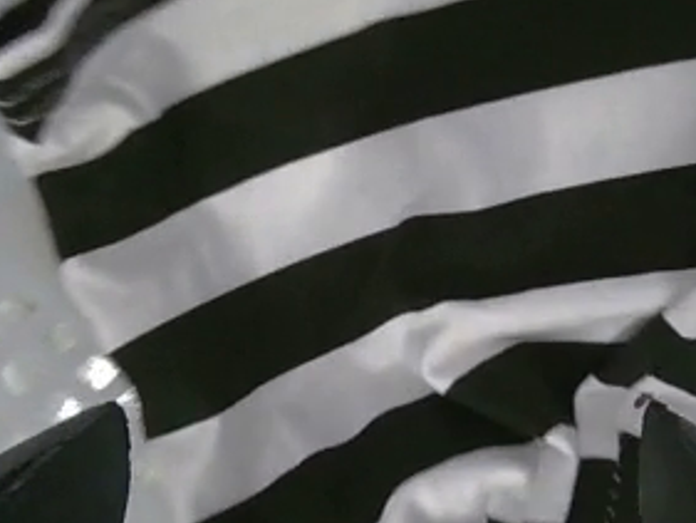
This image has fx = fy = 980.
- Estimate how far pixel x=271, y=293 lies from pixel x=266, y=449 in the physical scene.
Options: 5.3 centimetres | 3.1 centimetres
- 3.1 centimetres
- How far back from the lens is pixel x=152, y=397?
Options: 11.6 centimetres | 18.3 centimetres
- 18.3 centimetres
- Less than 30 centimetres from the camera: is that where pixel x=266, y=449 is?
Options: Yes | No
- Yes
